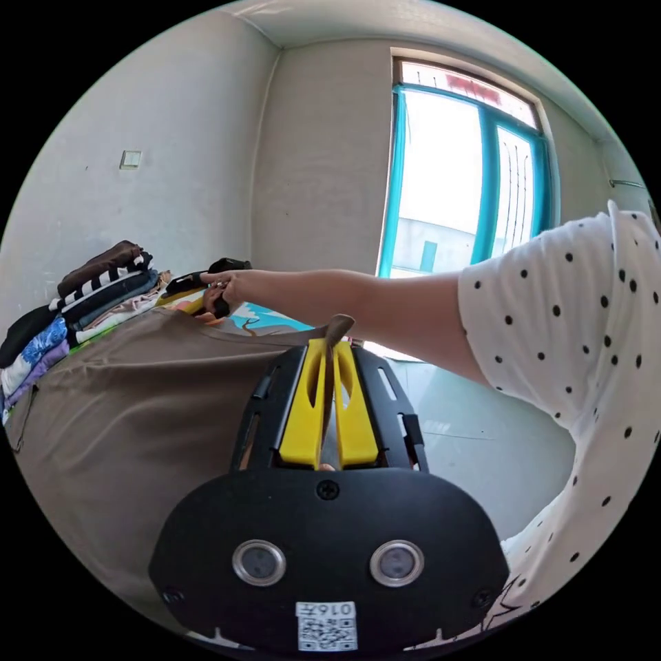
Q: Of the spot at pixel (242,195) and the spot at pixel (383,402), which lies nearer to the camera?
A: the spot at pixel (383,402)
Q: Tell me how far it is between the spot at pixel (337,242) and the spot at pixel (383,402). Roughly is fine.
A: 6 feet
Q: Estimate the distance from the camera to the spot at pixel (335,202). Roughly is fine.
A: 5 feet
